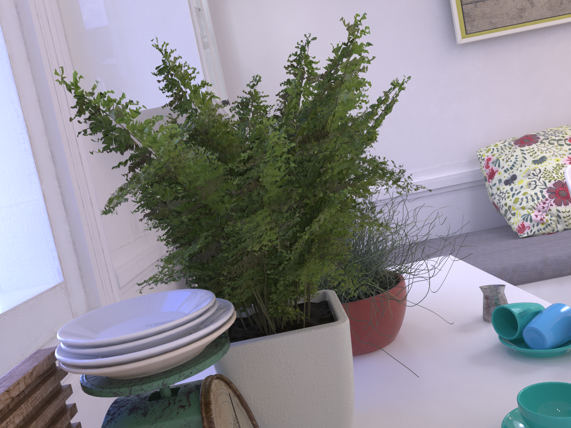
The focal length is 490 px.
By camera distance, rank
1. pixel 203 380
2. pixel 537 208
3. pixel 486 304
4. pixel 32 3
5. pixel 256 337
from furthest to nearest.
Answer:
pixel 537 208
pixel 32 3
pixel 486 304
pixel 256 337
pixel 203 380

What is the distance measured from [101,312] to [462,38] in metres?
2.37

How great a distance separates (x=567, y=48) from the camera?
8.12ft

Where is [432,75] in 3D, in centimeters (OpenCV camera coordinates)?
(74, -69, 247)

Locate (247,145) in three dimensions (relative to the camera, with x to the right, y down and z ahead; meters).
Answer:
(-0.04, -0.08, 0.54)

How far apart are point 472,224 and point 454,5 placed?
1.08 meters

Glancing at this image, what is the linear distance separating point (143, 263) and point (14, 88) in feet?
2.42

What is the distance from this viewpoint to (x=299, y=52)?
96.4 inches

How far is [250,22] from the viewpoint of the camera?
2.43 meters

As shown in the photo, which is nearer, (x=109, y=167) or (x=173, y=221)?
(x=173, y=221)

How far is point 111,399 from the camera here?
4.29ft

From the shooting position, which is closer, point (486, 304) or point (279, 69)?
point (486, 304)

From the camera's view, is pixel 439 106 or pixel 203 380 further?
pixel 439 106

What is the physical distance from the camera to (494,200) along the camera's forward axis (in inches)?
89.9

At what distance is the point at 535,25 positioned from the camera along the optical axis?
2396 millimetres

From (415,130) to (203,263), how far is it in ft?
6.98

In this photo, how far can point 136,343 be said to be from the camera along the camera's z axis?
0.39m

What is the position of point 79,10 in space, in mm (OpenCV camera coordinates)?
(-625, -616, 1499)

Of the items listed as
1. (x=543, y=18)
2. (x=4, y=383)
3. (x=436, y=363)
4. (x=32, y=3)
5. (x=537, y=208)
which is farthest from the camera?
(x=543, y=18)

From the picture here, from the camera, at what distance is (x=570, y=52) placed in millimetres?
2478

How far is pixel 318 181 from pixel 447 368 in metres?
0.45

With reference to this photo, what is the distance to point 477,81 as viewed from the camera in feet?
8.14

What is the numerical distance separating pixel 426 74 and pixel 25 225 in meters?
1.97
